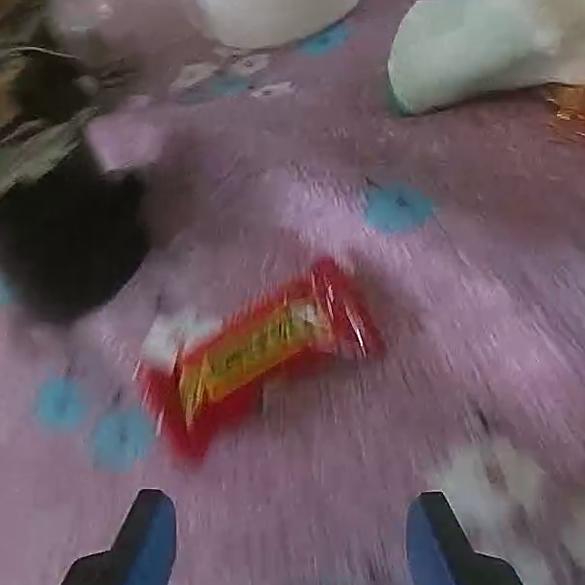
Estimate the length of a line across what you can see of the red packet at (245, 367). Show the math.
Physical size ≈ 6.5 cm
Opposite edges: (157, 419), (361, 300)
Size in pixels = sqrt((361 - 157)^2 + (419 - 300)^2) = 236 px
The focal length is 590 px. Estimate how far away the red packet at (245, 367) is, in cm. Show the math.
Depth = focal length * physical size / size in pixels = 590 * 6.5 / 236 = 16.2 cm
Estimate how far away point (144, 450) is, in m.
0.173
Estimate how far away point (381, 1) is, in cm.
25.0
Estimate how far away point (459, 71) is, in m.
0.174
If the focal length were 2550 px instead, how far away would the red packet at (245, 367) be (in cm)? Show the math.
Depth = focal length * physical size / size in pixels = 2550 * 6.5 / 236 = 70.2 cm
